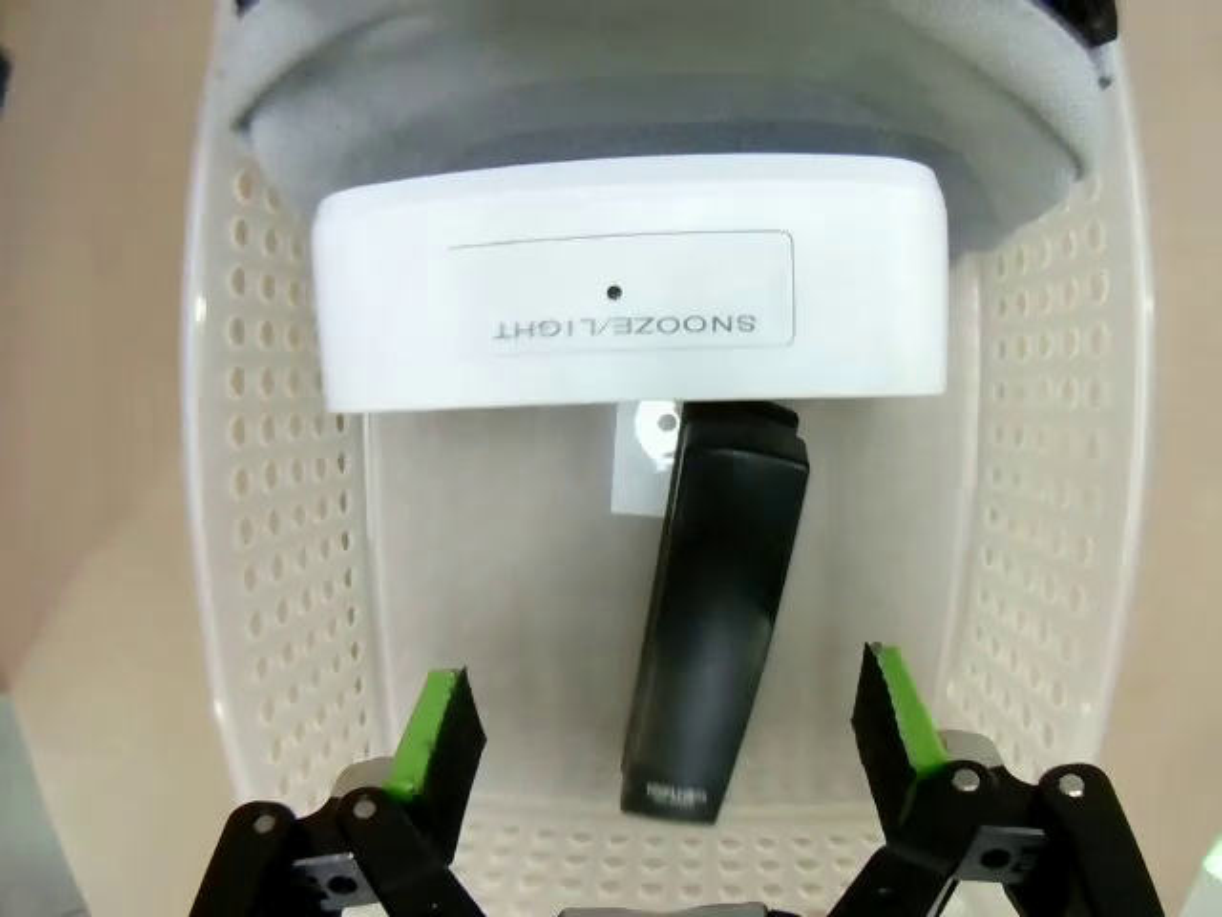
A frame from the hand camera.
Give me the width of the white box, please.
Options: 2.5cm | 1.3cm | 4.6cm | 8.6cm
4.6cm
distance from the stapler at pixel (715,610) to the white box at pixel (631,285)?
Options: 8.1cm | 12.9cm
8.1cm
